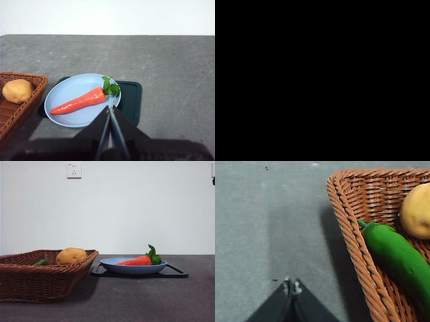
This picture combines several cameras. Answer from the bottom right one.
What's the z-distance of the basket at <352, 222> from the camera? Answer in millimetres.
approx. 274 mm

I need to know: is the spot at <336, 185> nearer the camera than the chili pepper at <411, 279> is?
no

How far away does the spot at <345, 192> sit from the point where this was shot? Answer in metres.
approx. 0.347 m

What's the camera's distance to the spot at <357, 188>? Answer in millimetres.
approx. 360 mm

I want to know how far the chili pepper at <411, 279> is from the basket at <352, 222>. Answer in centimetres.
approx. 6.2 cm

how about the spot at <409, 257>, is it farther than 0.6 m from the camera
no

